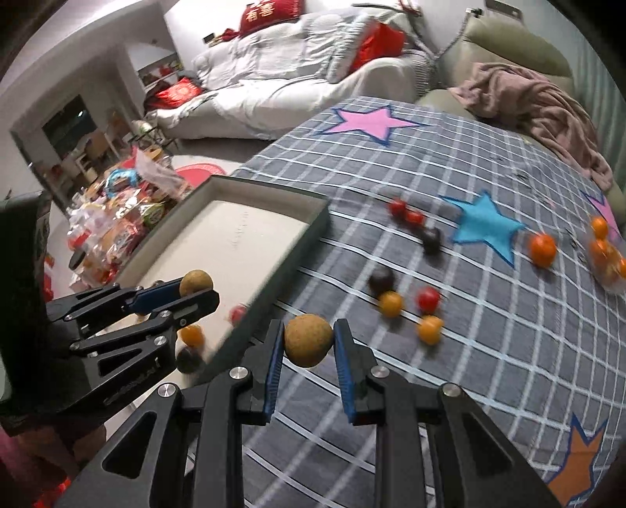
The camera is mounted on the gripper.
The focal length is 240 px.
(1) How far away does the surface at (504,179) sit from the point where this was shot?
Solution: It's roughly 26.2 centimeters from the lens.
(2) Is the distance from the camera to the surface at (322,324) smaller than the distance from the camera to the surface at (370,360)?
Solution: no
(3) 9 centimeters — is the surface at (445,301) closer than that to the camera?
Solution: no
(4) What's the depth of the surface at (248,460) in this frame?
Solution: It's 14.4 centimeters away.
